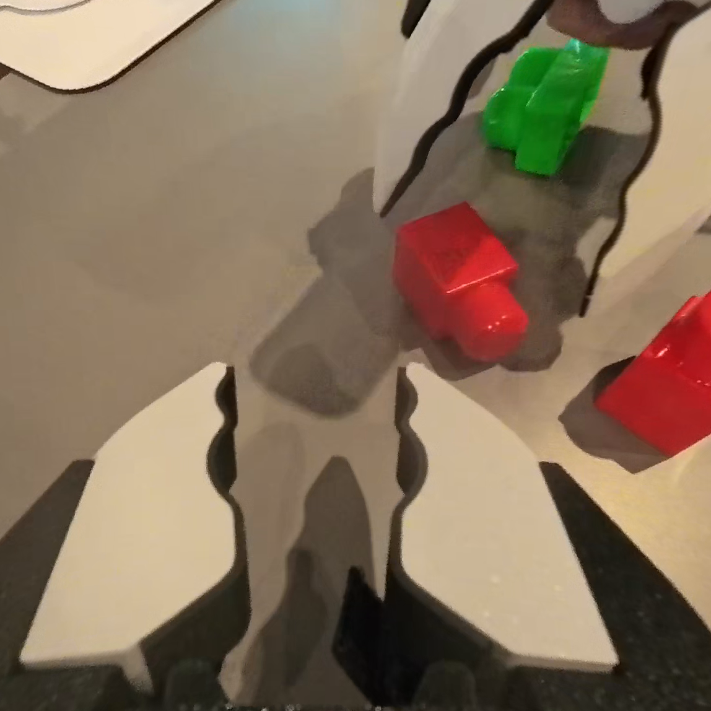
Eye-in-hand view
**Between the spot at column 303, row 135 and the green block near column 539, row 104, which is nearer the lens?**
green block near column 539, row 104

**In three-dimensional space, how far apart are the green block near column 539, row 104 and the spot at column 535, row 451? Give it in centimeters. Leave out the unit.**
15.4

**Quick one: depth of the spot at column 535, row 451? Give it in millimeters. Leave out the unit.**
188

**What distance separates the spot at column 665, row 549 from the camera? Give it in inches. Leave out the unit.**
6.7

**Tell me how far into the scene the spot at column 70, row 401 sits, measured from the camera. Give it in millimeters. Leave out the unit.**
197

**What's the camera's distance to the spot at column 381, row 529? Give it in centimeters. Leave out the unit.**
17.2

